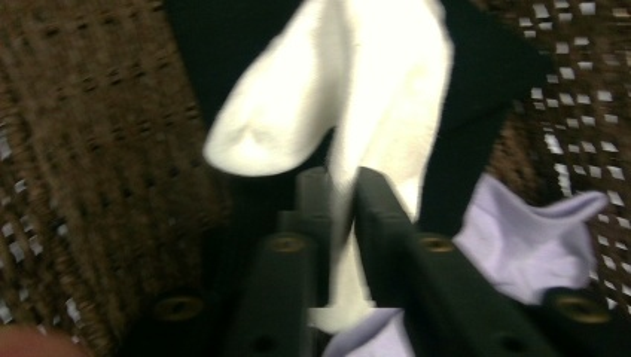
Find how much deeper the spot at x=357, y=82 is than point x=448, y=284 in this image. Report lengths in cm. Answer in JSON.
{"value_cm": 4.3}
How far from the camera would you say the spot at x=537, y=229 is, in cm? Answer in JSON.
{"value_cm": 16.2}
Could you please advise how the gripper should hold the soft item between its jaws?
Gently but firmly, without snagging it.
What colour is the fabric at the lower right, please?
Pale purple.
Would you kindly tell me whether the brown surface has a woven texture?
Yes, the brown surface looks woven.
